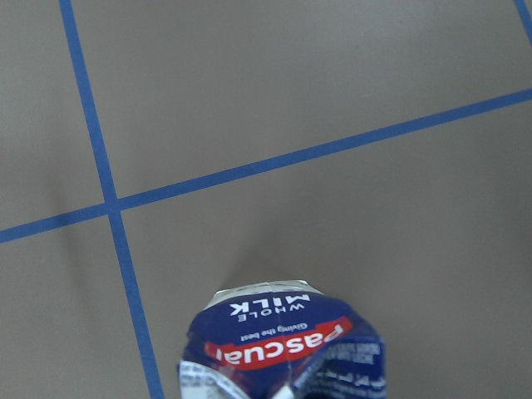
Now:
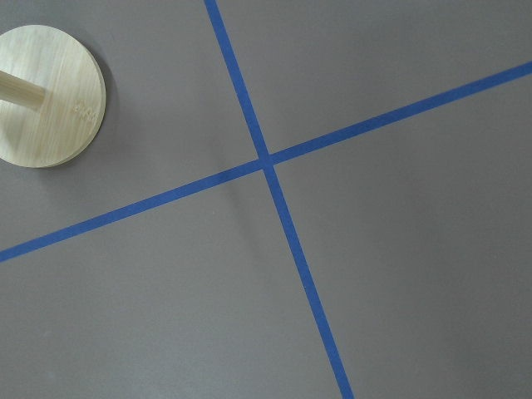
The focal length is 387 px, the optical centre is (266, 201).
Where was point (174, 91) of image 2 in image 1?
[20, 124]
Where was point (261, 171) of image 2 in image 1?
[106, 217]
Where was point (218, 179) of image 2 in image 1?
[55, 222]
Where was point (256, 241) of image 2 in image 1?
[90, 296]
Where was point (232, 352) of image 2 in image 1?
out of view
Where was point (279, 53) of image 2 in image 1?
[140, 95]
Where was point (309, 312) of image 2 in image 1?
[143, 386]
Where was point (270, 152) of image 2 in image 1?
[118, 196]
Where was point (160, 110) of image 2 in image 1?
[1, 142]
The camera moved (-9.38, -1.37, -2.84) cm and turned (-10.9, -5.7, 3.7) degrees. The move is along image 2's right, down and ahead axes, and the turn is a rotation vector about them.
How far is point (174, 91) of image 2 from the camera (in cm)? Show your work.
Match in image 1: (20, 124)
Lens distortion: small
Without the rotation = (20, 124) rotated by (10.9, 5.7, -3.7) degrees = (53, 66)
Parallax in x = 53 - 174 = -121 px
Pixels from centre = 53 - 266 = -213 px
Depth = (focal length · move right - pixels from centre · move ahead) / parallax = (387 · (-9.38) - (-213) · (-2.84)) / (-121) = (-3630.06 - 604.92) / (-121) = -4234.98 / (-121) = 35.0 cm
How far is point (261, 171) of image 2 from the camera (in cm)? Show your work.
Match in image 1: (106, 217)
Lens distortion: small
Without the rotation = (106, 217) rotated by (10.9, 5.7, -3.7) degrees = (147, 153)
Parallax in x = 147 - 261 = -114 px
Pixels from centre = 147 - 266 = -119 px
Depth = (focal length · move right - pixels from centre · move ahead) / parallax = (387 · (-9.38) - (-119) · (-2.84)) / (-114) = (-3630.06 - 337.96) / (-114) = -3968.02 / (-114) = 34.8 cm
